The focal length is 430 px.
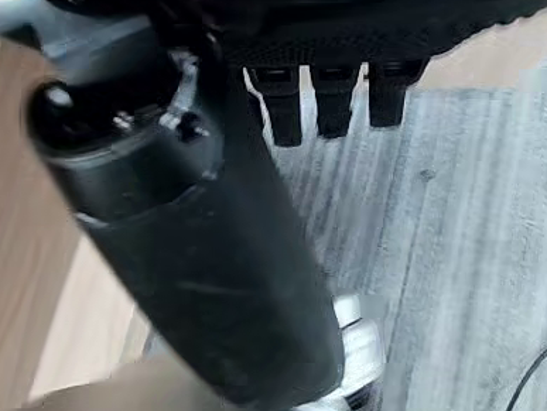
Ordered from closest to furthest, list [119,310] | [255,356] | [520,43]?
1. [255,356]
2. [520,43]
3. [119,310]

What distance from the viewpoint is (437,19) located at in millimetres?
62

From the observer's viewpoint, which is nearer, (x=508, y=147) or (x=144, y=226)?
(x=144, y=226)

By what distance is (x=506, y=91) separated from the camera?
598 millimetres

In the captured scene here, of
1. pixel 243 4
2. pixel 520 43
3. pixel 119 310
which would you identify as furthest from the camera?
pixel 119 310

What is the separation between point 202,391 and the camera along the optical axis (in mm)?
218

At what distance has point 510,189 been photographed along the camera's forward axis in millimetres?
584

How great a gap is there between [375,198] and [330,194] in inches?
2.65

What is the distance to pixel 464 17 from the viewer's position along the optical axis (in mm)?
62

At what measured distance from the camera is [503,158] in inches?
23.23

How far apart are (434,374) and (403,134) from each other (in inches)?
13.24

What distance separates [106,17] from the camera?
0.061 metres

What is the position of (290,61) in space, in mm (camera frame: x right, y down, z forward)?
(3, -25, 72)

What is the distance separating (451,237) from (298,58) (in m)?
0.587

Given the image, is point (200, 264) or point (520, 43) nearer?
point (200, 264)

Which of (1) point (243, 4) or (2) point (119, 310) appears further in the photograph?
(2) point (119, 310)

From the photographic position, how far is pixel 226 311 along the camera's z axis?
0.083 metres

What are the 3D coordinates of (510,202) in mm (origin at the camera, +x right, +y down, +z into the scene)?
(331, -4, 583)

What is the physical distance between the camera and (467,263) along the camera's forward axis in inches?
23.23

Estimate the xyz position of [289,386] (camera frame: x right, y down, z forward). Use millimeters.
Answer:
(4, 41, 101)

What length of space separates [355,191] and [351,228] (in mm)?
55

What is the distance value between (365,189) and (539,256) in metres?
0.247
